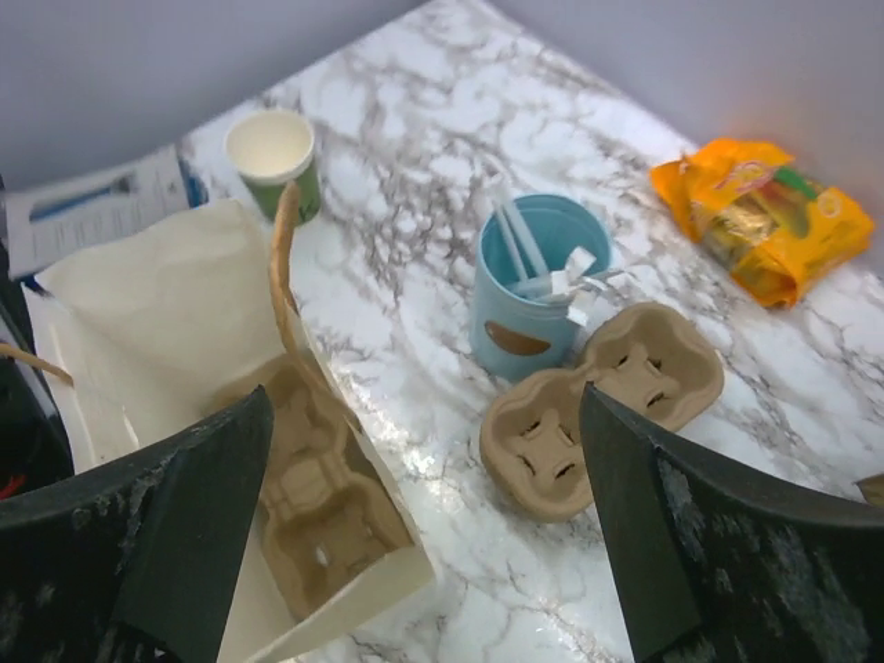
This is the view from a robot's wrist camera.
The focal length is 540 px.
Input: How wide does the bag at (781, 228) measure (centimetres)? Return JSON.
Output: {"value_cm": 12.2}
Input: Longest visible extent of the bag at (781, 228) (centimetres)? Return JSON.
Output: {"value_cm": 19.2}
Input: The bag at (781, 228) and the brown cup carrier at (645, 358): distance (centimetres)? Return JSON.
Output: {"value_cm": 20.1}
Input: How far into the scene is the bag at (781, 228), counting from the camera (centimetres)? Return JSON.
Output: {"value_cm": 53.7}
